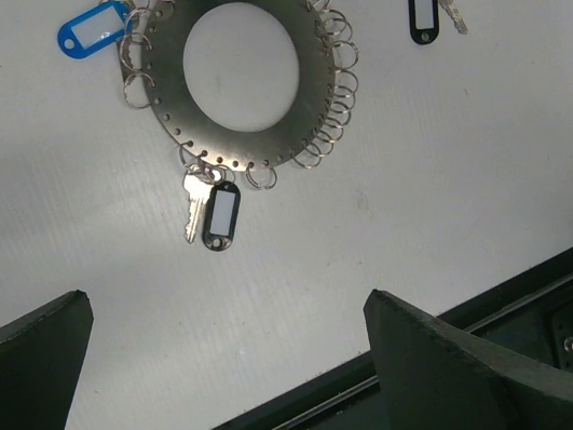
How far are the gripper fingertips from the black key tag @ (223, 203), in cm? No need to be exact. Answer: approx 18 centimeters
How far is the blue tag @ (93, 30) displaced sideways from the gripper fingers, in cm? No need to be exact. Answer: Estimate: 9 centimeters to the left.
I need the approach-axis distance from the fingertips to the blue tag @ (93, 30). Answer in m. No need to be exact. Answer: Approx. 0.20 meters.
